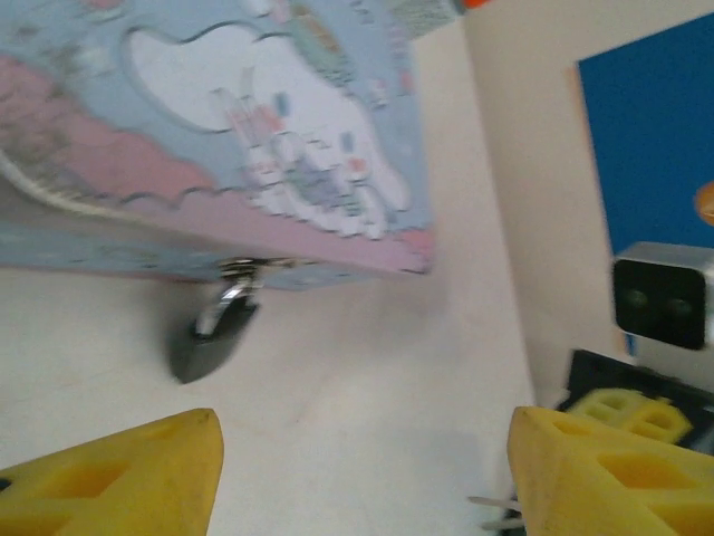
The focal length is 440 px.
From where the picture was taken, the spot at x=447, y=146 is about 0.477 meters away.
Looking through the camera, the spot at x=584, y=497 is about 0.064 meters away.
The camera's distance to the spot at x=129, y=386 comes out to 0.157 meters.
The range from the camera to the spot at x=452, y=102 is 0.516 meters.
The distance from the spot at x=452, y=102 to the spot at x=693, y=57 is 0.308 meters.
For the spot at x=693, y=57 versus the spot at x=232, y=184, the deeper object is the spot at x=693, y=57.
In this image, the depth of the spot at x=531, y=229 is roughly 0.651 meters.
